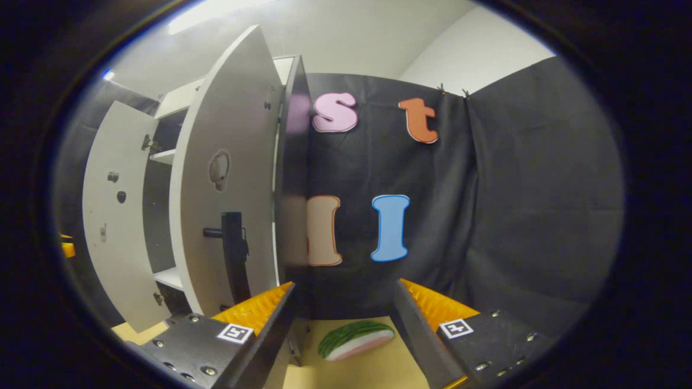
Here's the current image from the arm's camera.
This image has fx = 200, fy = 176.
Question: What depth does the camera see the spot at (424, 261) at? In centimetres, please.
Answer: Roughly 81.5 centimetres from the viewpoint.

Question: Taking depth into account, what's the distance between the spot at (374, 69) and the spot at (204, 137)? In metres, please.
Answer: Somewhere around 2.142 metres.

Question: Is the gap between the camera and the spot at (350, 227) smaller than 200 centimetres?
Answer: yes

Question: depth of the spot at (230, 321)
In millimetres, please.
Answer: 69 millimetres, roughly.

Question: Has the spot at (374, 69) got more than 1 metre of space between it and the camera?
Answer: yes

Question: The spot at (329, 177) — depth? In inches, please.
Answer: It's roughly 30.5 inches from the lens.

